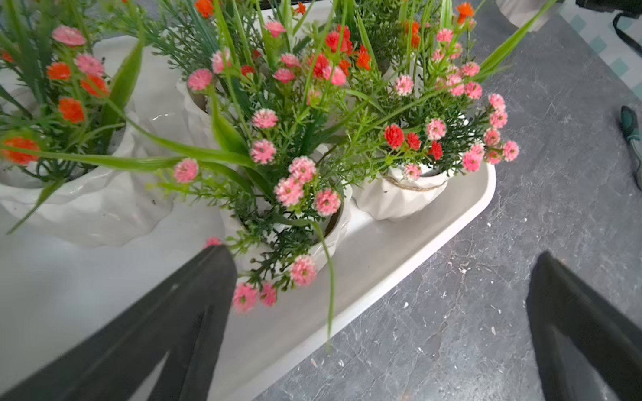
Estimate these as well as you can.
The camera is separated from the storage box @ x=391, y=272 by 22 cm.
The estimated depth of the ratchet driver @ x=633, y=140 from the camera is 40 cm.
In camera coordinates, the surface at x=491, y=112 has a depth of 17 cm.
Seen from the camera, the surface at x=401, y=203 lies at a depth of 25 cm.
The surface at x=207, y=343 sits 9 cm from the camera.
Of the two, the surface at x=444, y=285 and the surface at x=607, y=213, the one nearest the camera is the surface at x=444, y=285.
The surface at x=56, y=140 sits 17 cm from the camera.
